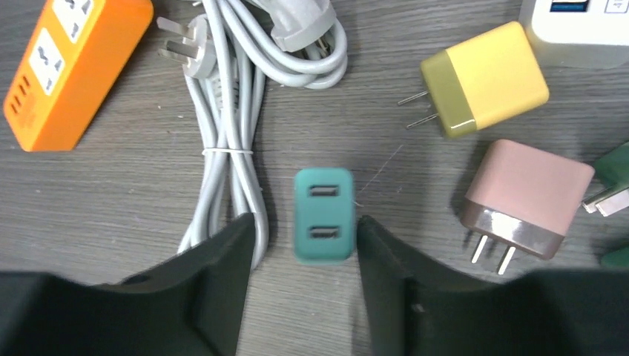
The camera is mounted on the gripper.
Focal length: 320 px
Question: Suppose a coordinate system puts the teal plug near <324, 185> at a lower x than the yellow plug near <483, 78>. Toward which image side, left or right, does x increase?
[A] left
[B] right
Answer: B

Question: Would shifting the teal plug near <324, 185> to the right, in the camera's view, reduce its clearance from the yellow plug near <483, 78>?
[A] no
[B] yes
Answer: B

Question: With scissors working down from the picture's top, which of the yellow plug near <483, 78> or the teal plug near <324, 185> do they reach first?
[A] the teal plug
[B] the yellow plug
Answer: B

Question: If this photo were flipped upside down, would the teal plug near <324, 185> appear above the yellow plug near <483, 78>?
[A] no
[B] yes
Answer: B

